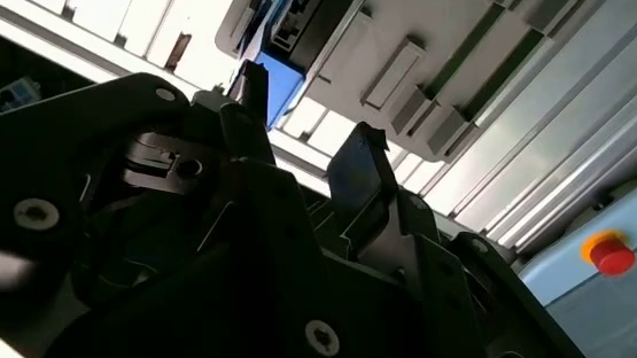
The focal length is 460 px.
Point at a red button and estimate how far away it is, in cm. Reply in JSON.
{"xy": [611, 256], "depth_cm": 36.1}
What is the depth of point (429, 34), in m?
0.319
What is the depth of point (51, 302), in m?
0.066
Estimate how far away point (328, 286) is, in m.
0.074
